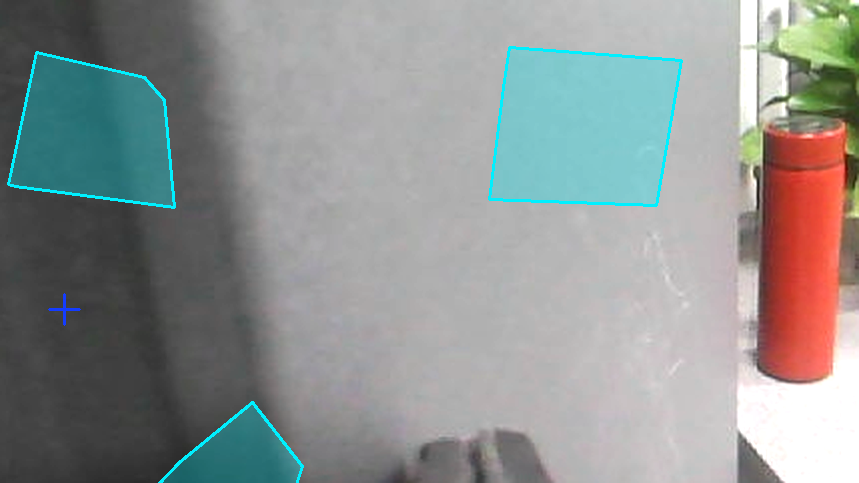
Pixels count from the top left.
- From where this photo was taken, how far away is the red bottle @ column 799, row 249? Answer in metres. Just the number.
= 0.801
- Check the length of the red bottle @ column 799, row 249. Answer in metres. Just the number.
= 0.226
